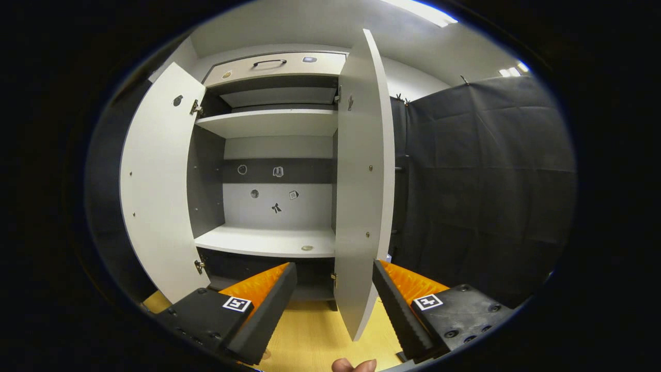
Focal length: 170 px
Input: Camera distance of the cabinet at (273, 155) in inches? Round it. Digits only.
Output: 27
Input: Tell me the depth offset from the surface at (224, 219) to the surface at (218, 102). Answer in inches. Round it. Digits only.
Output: -7
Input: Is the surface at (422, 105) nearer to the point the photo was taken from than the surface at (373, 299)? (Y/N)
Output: N
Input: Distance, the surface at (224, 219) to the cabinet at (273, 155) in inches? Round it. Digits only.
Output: 17
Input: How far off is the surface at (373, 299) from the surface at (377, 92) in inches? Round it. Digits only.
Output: 13
